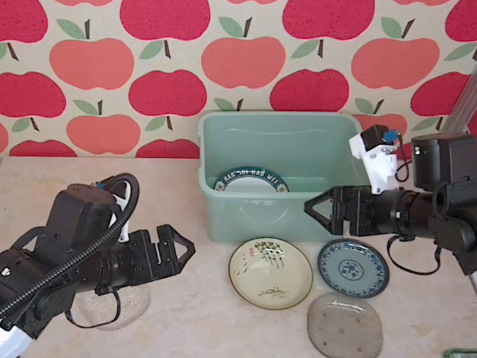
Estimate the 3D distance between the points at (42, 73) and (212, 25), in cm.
40.1
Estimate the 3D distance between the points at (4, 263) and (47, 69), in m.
0.710
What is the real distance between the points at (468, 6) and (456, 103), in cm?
23.5
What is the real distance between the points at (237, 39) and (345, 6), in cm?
22.8
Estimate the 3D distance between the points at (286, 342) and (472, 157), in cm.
52.6
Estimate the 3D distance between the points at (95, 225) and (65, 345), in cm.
49.8
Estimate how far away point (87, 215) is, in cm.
50.3
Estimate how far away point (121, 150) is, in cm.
126.2
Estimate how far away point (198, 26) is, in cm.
99.9
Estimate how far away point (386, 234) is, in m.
0.630
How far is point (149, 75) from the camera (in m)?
1.083
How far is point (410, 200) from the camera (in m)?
0.584
